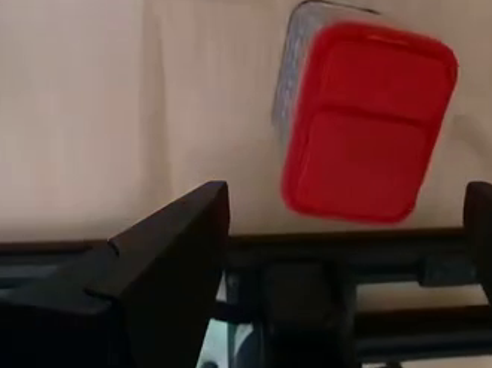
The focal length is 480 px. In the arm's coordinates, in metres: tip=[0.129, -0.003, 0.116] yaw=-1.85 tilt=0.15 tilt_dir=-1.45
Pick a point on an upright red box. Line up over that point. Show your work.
Upright red box: at (361, 119)
Spot straight below the gripper: (318, 152)
Offset right in the picture ≈ 0.013 m
Offset up in the picture ≈ 0.010 m
Picture right, in the arm's axes = (cos(yaw), sin(yaw)) = (cos(-1.85), sin(-1.85)) = (-0.276, -0.961)
Picture up, in the arm's axes = (-sin(yaw), cos(yaw)) = (0.961, -0.276)
Move = offset right × picture right + offset up × picture up = 0.013 × (-0.276, -0.961) + 0.010 × (0.961, -0.276) = (0.006, -0.015) m
New position = tip + move = (0.129, -0.003) + (0.006, -0.015) = (0.135, -0.018) m
Distance to move = √(0.006² + (-0.015)²) = 0.016 m
Lined up already (within 0.02 m)? 0.016 < 0.02, so yes
